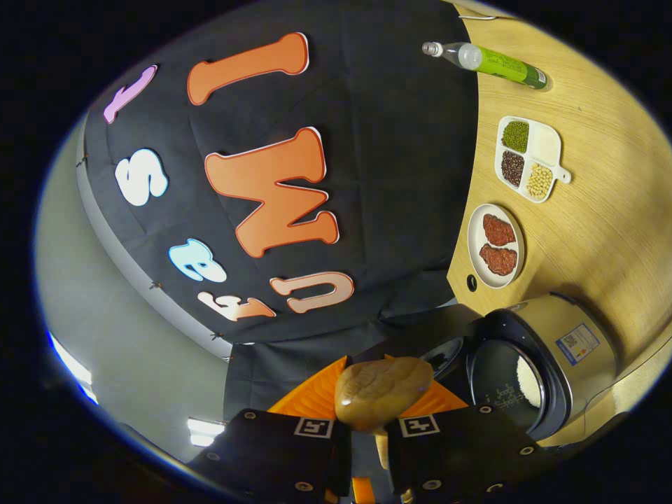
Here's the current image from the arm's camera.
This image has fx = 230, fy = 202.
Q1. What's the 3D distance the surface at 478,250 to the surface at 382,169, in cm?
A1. 36.0 cm

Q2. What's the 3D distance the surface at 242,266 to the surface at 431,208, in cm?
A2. 64.2 cm

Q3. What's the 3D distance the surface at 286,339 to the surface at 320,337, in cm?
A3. 19.8 cm

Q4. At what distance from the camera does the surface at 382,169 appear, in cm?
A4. 50.7 cm

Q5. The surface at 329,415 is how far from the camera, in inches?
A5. 2.9 in

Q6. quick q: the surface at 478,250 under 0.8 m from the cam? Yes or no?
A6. yes

